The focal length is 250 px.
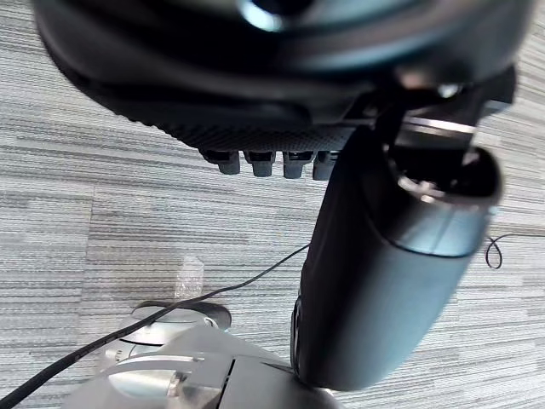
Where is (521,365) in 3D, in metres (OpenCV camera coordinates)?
(0.794, 0.495, 0.831)

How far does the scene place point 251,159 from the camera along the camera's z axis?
0.384 ft

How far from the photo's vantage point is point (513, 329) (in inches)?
33.15

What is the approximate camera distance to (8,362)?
467 mm

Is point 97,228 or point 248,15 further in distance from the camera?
point 97,228

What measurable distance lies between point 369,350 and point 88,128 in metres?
0.69

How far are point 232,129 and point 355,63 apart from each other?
3.0cm

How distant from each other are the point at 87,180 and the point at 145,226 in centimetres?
14.9

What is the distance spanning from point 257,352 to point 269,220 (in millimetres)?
416

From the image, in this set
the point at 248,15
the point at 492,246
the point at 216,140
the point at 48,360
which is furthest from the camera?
the point at 492,246

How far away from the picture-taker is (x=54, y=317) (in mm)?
495

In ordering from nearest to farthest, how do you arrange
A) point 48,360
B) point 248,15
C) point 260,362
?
point 248,15 → point 260,362 → point 48,360

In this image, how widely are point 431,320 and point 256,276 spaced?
56.4cm

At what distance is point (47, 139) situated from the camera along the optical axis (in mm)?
521

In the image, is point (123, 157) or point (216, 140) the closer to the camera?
point (216, 140)

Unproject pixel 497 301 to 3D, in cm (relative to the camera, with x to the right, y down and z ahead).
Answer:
(71.1, 27.7, 84.1)

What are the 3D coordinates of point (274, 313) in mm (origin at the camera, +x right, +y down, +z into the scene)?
(-22, 231, 610)

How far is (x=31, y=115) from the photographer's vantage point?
1.709 ft

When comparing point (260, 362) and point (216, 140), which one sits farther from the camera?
point (260, 362)

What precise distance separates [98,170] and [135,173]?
0.235 ft

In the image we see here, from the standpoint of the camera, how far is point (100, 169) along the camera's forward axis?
1.774ft

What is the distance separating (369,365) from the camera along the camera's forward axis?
0.07m

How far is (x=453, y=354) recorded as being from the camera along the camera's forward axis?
76.3 centimetres
